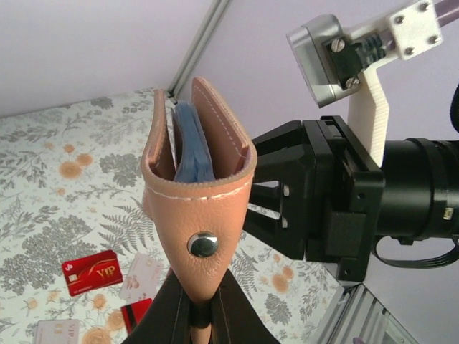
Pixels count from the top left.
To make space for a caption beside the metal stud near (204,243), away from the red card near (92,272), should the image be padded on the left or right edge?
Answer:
Right
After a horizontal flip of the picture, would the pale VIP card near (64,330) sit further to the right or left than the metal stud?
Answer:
Right
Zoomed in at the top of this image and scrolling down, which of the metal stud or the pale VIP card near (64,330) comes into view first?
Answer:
The metal stud
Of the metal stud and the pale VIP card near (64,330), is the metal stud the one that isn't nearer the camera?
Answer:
No
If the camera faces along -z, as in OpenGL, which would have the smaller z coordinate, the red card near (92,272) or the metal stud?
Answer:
The red card
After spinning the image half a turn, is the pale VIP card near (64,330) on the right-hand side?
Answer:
Yes
